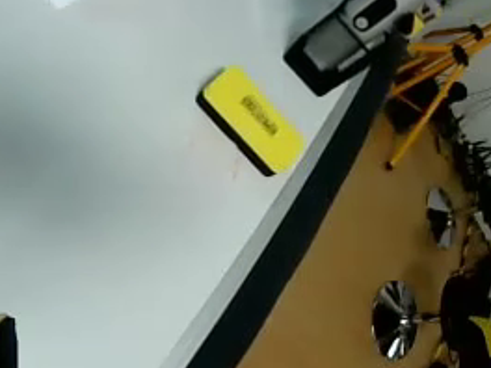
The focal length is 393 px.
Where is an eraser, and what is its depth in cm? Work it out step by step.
Pixel: (252, 120)
Endpoints: (212, 78), (293, 165)
Size in the image = sqrt((293 - 212)^2 + (165 - 78)^2) = 119 px
Actual size ≈ 11.4 cm
Distance = focal length * actual size / size in the image = 393 * 11.4 / 119 = 37.6 cm
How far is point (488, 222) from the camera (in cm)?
172.0
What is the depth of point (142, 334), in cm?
26.9
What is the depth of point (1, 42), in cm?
27.7
